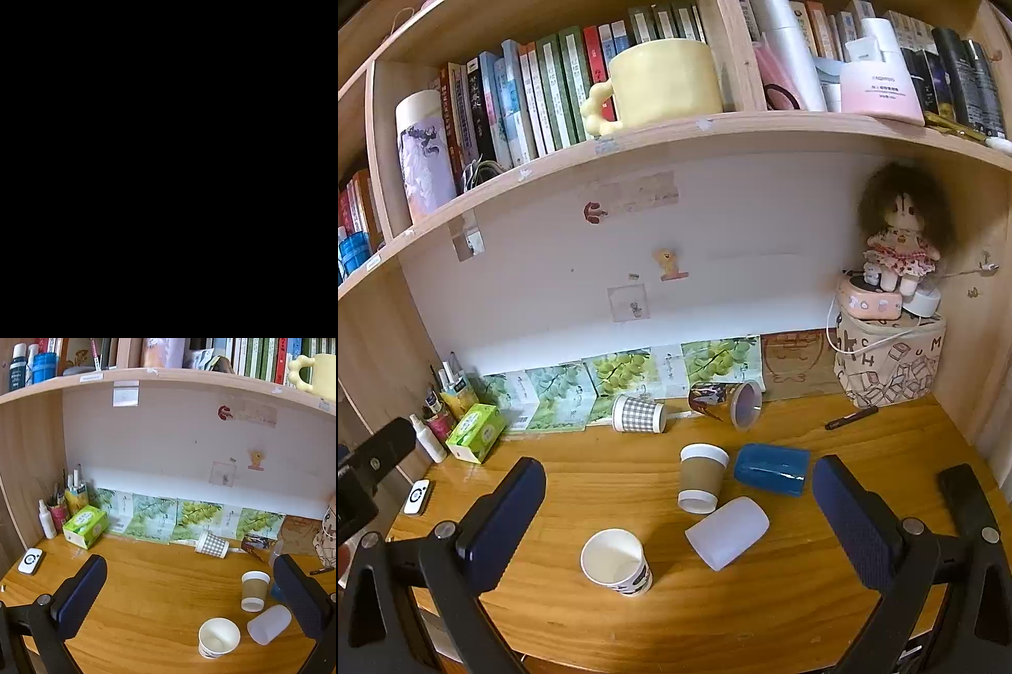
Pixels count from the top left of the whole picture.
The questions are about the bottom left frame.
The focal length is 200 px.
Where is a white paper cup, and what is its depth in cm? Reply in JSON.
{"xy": [218, 637], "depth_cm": 32.1}
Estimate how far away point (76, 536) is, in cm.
50.3
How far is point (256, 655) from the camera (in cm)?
30.3
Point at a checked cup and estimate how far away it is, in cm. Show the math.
Pixel: (211, 544)
Opposite edges: (197, 540), (228, 548)
Span in pixels = √((228 − 197)² + (548 − 540)²) = 32 px
Real span ≈ 8.9 cm
Distance from the camera = focal length × real span ÷ span in pixels = 200 × 8.9 ÷ 32 = 55.6 cm
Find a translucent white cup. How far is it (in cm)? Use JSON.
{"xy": [268, 623], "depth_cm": 32.2}
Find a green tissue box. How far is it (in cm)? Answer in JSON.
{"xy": [85, 526], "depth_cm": 52.0}
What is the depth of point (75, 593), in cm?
7.2
